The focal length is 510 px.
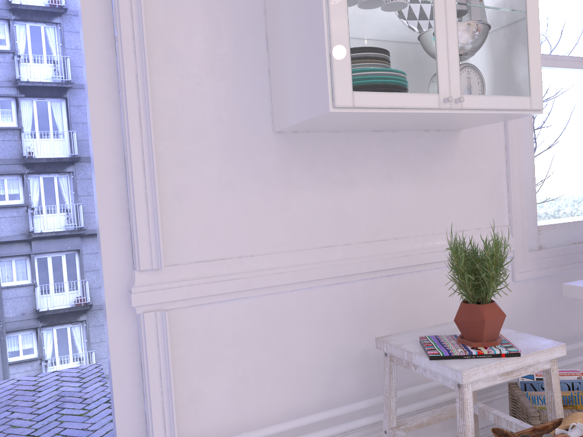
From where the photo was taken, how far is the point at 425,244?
6.54ft

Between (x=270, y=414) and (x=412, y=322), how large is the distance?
25.5 inches

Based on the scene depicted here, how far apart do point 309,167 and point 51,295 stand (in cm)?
355

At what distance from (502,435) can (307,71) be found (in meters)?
1.13

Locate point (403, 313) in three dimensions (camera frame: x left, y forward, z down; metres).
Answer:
(-0.43, 1.96, 0.36)

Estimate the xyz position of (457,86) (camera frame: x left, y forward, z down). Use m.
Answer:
(-0.50, 1.55, -0.40)

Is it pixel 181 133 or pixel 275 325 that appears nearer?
pixel 181 133

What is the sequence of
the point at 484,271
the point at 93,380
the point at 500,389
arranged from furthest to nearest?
the point at 93,380 → the point at 500,389 → the point at 484,271

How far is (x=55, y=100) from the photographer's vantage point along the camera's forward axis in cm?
447

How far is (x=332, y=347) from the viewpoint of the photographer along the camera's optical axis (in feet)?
6.01

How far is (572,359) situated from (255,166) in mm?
1684

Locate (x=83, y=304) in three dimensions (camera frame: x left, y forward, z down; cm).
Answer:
(186, 459, 77)

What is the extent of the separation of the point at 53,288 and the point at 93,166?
3389mm

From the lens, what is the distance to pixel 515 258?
85.9 inches

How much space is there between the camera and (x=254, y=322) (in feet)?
5.59

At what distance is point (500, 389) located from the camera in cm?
217

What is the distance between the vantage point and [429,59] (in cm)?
150

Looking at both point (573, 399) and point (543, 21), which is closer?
point (573, 399)

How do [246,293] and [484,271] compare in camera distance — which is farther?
[246,293]

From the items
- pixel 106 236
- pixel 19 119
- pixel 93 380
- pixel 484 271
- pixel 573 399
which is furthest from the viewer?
pixel 19 119

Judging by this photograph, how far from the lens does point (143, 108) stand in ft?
4.97

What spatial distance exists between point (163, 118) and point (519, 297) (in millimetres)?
1658

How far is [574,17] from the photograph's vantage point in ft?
8.42
